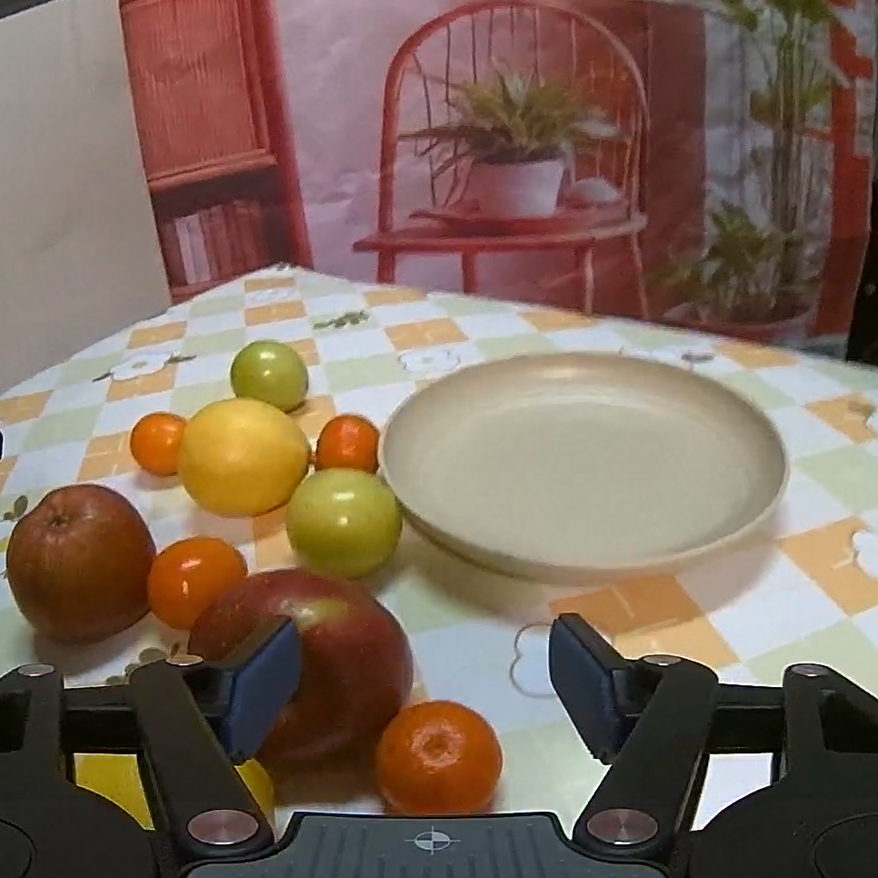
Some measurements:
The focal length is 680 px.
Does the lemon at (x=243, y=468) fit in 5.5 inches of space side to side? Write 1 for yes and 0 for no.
1
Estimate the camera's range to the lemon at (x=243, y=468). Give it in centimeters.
Close to 30 centimeters.
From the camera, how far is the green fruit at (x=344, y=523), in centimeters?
Roughly 27 centimeters.
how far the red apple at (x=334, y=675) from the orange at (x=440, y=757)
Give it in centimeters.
Estimated: 4 centimeters.
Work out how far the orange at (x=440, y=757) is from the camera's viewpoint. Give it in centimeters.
Estimated at 18 centimeters.
